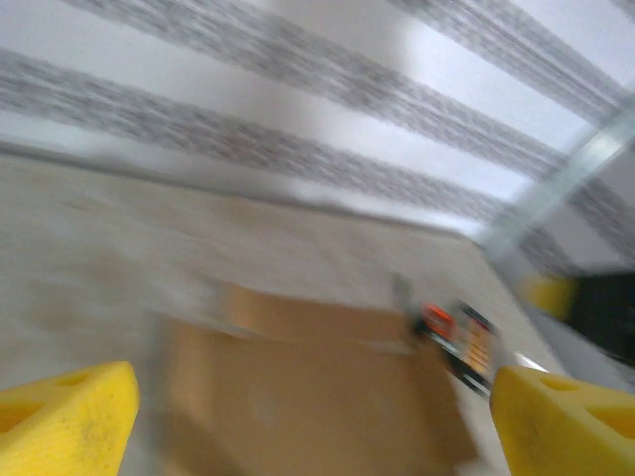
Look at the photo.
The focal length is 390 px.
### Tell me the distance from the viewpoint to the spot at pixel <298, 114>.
0.529 metres

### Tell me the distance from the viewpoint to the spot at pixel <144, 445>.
0.303 metres

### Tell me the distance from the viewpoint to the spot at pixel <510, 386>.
0.086 metres

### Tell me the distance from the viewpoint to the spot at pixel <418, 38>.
0.494 metres

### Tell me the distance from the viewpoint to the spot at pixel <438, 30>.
0.493 metres

